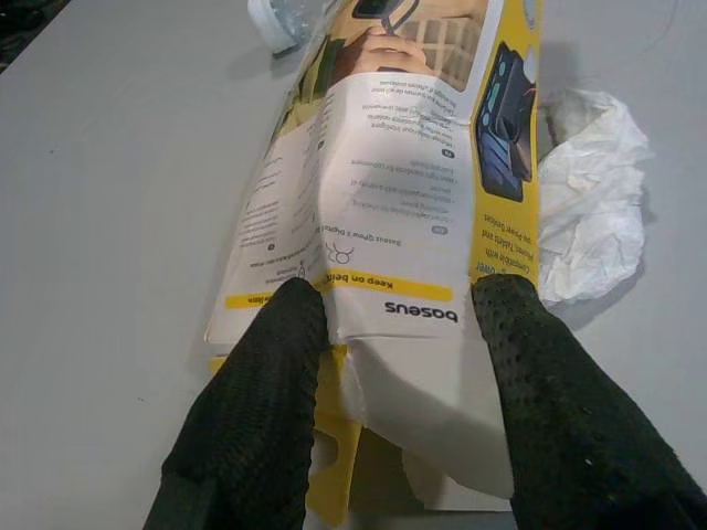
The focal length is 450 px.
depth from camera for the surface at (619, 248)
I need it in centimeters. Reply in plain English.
The surface at (619, 248) lies at roughly 13.2 cm from the camera.
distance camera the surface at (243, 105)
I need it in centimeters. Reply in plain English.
The surface at (243, 105) sits 27.2 cm from the camera.
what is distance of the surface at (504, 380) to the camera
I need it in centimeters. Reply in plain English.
In camera coordinates, the surface at (504, 380) has a depth of 8.1 cm.
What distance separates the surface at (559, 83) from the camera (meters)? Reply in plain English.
The camera is separated from the surface at (559, 83) by 0.188 m.
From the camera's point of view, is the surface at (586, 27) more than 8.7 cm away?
Yep.
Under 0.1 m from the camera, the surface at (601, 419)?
Yep.
